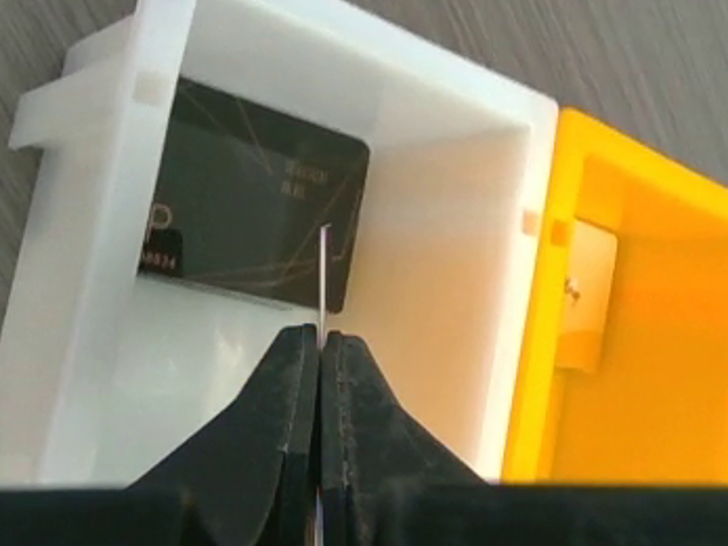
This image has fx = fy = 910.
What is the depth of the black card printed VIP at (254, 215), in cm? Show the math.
True size ≈ 5.3 cm
Edges: (239, 291), (277, 112)
Size in pixels = √((277 - 239)² + (291 - 112)²) = 183 px
Distance from the camera = focal length × true size / size in pixels = 910 × 5.3 / 183 = 26.4 cm
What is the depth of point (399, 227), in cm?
26.8
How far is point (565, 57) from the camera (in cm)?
36.1
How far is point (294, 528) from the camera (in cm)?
8.0
